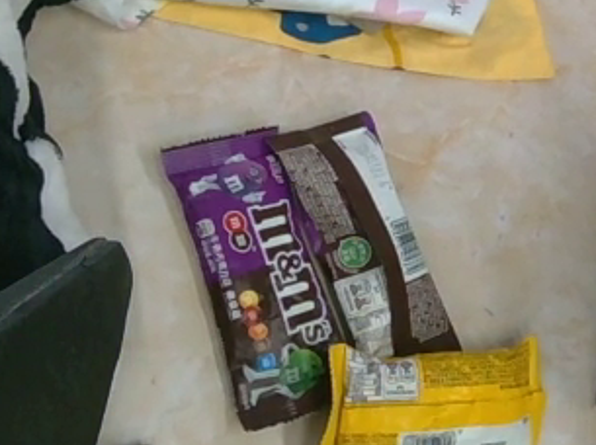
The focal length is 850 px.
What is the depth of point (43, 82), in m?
0.41
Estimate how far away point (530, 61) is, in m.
0.53
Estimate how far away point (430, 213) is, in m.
0.47
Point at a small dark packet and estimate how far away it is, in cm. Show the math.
Position in the image: (333, 159)
Edge pixels: (321, 260), (409, 226)
Apparent size = sqrt((409 - 321)^2 + (260 - 226)^2) = 94 px
Physical size ≈ 4.8 cm
Depth = focal length * physical size / apparent size = 850 * 4.8 / 94 = 43.4 cm
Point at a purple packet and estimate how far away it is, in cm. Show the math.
Position in the image: (253, 233)
Edge pixels: (222, 139), (304, 412)
Apparent size = sqrt((304 - 222)^2 + (412 - 139)^2) = 285 px
Physical size ≈ 13.7 cm
Depth = focal length * physical size / apparent size = 850 * 13.7 / 285 = 40.9 cm
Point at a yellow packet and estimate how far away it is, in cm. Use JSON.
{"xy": [442, 404], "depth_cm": 39.9}
